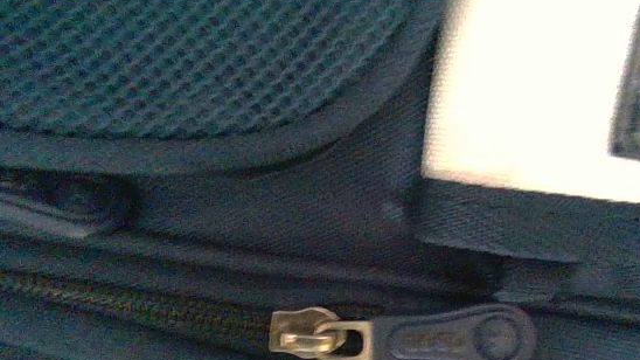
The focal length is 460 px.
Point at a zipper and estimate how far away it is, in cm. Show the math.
Pixel: (486, 339)
Edge pixels: (104, 314), (534, 343)
Size in the image = sqrt((534 - 104)^2 + (343 - 314)^2) = 431 px
Actual size: about 7.8 cm
Distance from the camera = focal length * actual size / size in the image = 460 * 7.8 / 431 = 8.3 cm
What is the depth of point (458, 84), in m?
0.074
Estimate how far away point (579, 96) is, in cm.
7.6
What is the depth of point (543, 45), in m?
0.074
